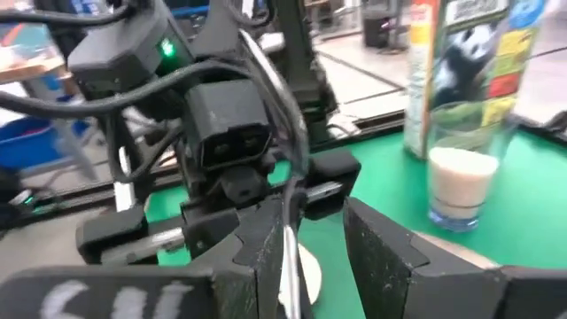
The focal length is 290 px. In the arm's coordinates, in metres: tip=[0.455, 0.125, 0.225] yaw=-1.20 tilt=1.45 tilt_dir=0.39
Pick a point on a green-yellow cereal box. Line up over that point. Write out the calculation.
Green-yellow cereal box: pixel (469, 61)
Going straight down, the gripper lands: below the picture
Error right in the picture ≈ 0.255 m
Error up in the picture ≈ 0.356 m
Picture right, in the arm's axes = (cos(yaw), sin(yaw)) = (cos(-1.20), sin(-1.20)) = (0.362, -0.932)
Picture up, in the arm's axes = (-sin(yaw), cos(yaw)) = (0.932, 0.362)
Move = error right × picture right + error up × picture up = 0.255 × (0.362, -0.932) + 0.356 × (0.932, 0.362) = (0.424, -0.109) m
Target = tip + move = (0.455, 0.125) + (0.424, -0.109) = (0.879, 0.016) m
Length of the move = √(0.424² + (-0.109)²) = 0.438 m
Lined up to begin with (within 0.02 m)? 0.438 ≥ 0.02, so no
